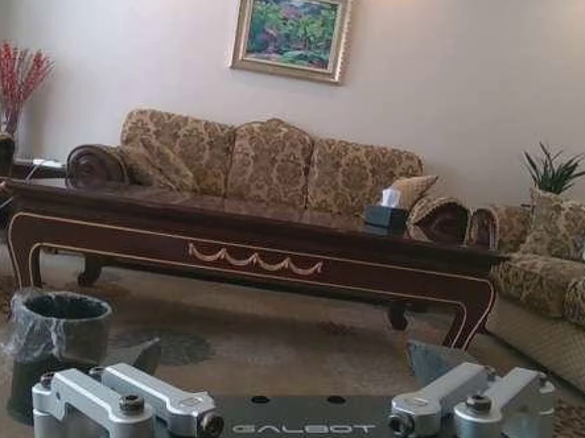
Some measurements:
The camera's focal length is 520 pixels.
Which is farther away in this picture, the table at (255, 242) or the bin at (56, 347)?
the table
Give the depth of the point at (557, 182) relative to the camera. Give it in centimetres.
366 centimetres
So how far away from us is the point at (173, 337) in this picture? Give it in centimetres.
191 centimetres
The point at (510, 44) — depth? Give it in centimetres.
388 centimetres
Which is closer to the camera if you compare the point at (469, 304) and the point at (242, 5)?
the point at (469, 304)
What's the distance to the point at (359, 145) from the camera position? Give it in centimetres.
360 centimetres
